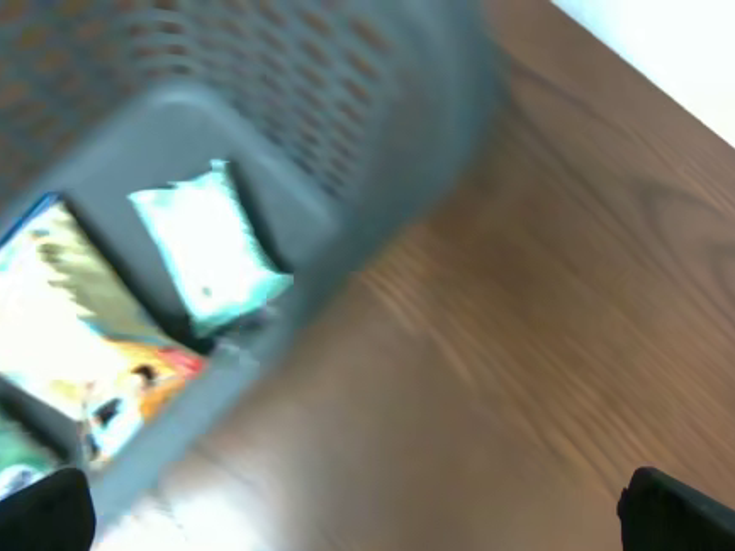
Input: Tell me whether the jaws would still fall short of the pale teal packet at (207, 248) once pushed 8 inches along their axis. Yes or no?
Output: yes
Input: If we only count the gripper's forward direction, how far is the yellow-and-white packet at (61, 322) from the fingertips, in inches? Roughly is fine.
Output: 10 inches
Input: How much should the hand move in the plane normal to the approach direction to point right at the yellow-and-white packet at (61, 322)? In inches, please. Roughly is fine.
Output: left by 8 inches, down by 4 inches
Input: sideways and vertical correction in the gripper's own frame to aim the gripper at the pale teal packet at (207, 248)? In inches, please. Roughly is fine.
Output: left by 4 inches, down by 3 inches
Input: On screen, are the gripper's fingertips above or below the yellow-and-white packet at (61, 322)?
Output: below
